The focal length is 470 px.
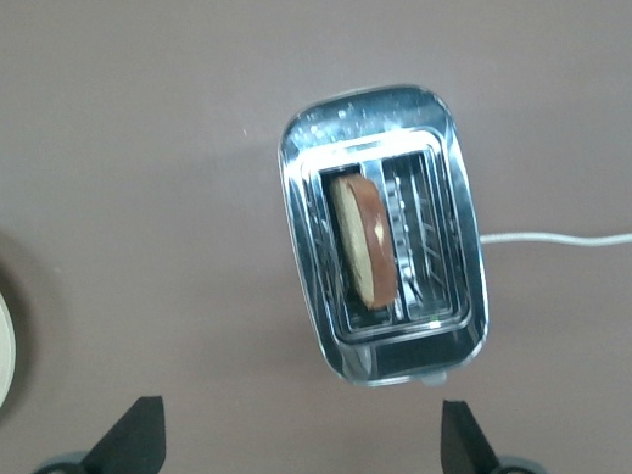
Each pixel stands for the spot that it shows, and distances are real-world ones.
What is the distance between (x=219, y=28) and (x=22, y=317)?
1.445ft

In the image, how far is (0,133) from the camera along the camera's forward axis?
1.942 feet

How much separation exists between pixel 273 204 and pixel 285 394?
0.24 metres

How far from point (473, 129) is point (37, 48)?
532 mm

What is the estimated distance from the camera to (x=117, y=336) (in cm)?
61.1

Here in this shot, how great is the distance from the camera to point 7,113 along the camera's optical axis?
0.59m

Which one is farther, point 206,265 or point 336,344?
point 206,265

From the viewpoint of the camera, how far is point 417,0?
1.788 feet

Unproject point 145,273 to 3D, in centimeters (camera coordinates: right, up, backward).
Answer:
(-21.3, -4.6, -60.0)

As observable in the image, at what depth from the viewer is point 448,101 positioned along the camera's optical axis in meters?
0.56

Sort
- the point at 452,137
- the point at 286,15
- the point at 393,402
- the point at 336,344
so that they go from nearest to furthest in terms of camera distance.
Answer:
1. the point at 452,137
2. the point at 336,344
3. the point at 286,15
4. the point at 393,402

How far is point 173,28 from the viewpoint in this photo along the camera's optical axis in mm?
566

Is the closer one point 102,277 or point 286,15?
point 286,15

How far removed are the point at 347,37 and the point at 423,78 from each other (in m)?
0.10

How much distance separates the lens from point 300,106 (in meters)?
0.57

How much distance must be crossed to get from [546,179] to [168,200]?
462mm

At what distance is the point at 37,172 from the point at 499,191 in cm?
56.9

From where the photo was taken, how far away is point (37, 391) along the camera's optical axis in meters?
0.63

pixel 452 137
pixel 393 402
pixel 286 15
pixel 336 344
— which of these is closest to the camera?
pixel 452 137

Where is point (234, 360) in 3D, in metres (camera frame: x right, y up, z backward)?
(-0.104, -0.157, -0.605)

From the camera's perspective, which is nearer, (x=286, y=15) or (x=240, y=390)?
(x=286, y=15)

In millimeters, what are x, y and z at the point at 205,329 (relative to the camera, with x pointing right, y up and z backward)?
(-140, -117, -603)

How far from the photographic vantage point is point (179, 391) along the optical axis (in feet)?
2.01
